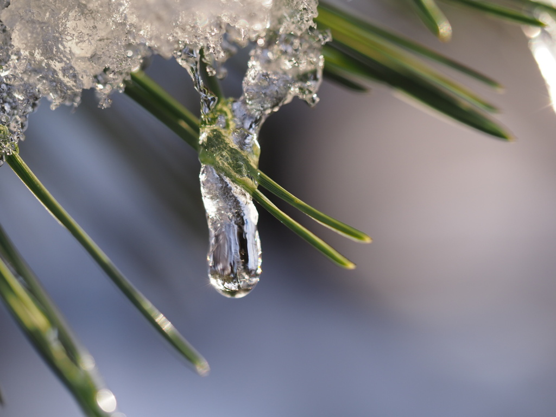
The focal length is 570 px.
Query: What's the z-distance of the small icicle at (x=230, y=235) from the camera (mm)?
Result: 70 mm
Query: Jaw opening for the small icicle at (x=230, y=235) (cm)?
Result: 0.6 cm
